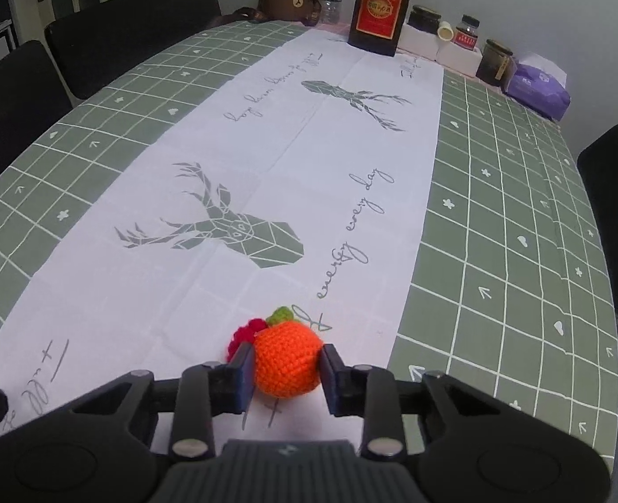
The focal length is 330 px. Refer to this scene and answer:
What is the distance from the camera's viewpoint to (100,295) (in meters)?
0.22

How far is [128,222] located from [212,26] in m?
0.56

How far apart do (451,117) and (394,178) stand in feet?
0.70

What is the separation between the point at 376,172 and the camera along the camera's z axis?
1.102ft

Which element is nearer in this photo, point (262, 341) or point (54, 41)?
point (262, 341)

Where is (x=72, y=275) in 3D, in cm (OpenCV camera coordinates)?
(-19.6, 1.7, 22.5)

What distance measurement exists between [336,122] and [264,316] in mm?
261

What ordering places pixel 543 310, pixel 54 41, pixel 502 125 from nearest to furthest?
pixel 543 310
pixel 54 41
pixel 502 125

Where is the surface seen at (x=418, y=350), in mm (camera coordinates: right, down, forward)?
(82, 72, 230)

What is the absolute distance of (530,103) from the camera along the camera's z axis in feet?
1.83

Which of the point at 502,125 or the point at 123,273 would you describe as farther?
the point at 502,125

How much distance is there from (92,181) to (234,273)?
0.629ft

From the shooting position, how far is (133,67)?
1.475 feet

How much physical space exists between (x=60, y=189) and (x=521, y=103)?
82.8 cm

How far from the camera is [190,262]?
248 mm

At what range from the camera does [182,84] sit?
0.41 meters

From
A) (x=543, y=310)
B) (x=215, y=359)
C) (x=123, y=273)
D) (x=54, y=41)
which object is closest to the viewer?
(x=215, y=359)

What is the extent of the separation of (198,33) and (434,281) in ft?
2.16

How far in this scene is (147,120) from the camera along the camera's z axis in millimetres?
350

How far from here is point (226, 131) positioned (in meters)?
0.35

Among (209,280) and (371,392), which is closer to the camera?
(371,392)

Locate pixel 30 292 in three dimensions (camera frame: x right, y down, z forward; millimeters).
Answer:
(-237, 31, 208)

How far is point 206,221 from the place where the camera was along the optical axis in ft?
0.90
